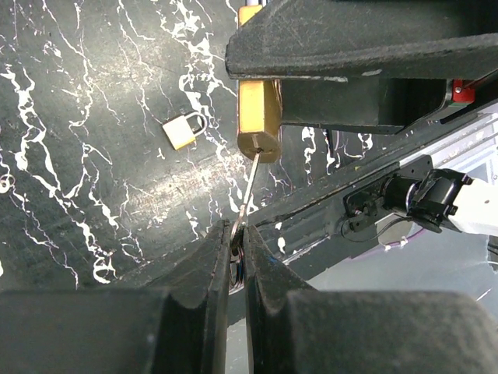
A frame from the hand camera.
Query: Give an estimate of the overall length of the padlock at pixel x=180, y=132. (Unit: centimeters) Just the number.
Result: 5.8
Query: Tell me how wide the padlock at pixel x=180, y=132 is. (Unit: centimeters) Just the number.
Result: 3.6
